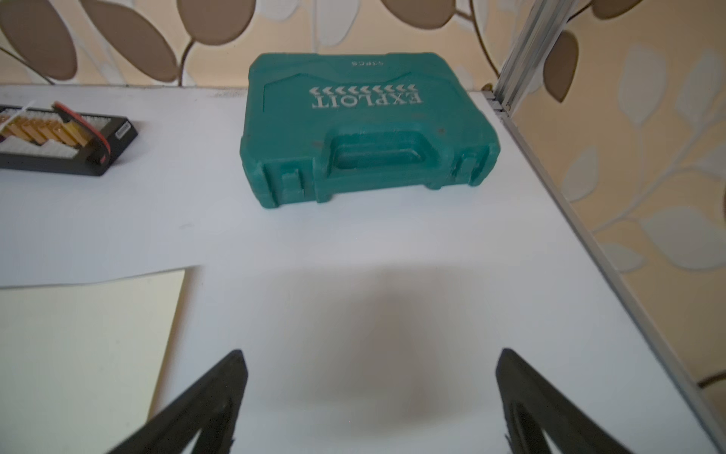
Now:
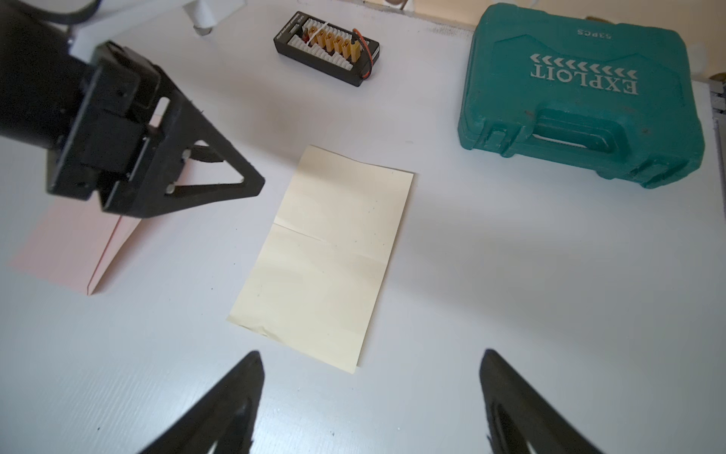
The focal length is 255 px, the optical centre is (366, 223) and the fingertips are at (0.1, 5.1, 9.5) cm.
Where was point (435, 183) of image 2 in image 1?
[229, 265]
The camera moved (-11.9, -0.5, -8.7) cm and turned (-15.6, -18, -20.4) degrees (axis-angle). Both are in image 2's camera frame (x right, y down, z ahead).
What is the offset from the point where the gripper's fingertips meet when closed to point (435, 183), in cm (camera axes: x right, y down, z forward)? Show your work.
Same point in image 1: (229, 265)
Lens distortion: small
With the camera's turn undone = (229, 265) rotated by (15.6, 18, 20.4) degrees = (324, 163)
Parallax in x = 324 - 435 = -111 px
Pixels from centre = 324 - 366 = -42 px
Depth = (focal length · move right - pixels from centre · move ahead) / parallax = (255 · (-11.9) - (-42) · (-8.7)) / (-111) = (-3034.5 - 365.4) / (-111) = -3399.9 / (-111) = 30.6 cm
Right of the camera ≈ 8.3 cm
Down from the camera ≈ -4.5 cm
From the fingertips = (right, down, depth) - fingertips = (8.3, -4.5, 30.6) - (0.1, 5.1, 9.5) = (8.2, -9.6, 21.1) cm
Between the fingers? no
